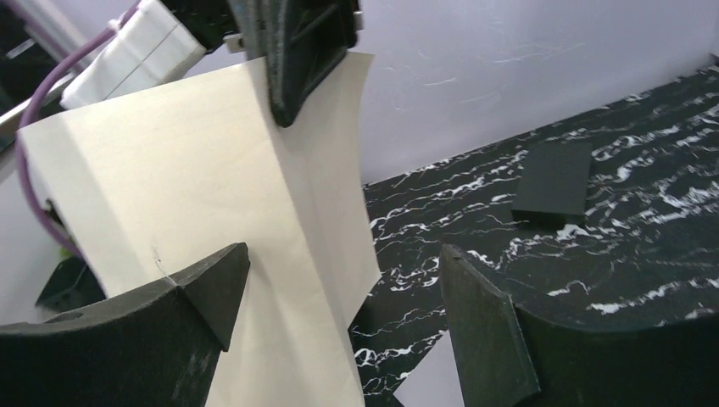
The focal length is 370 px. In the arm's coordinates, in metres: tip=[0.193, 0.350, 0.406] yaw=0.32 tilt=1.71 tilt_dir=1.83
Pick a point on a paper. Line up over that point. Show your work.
Paper: pixel (173, 170)
Where the gripper would land: below the image
Offset right in the image ≈ -0.052 m
Offset up in the image ≈ 0.019 m
Image right, in the arm's axes = (cos(yaw), sin(yaw)) = (cos(0.32), sin(0.32)) = (0.949, 0.315)
Image up, in the arm's axes = (-sin(yaw), cos(yaw)) = (-0.315, 0.949)
Move = offset right * image right + offset up * image up = -0.052 * (0.949, 0.315) + 0.019 * (-0.315, 0.949) = (-0.055, 0.002) m
New position = tip + move = (0.193, 0.350) + (-0.055, 0.002) = (0.138, 0.352) m
Distance to move = sqrt((-0.055)^2 + 0.002^2) = 0.055 m
Lined up already (within 0.02 m)? 0.055 >= 0.02, so no
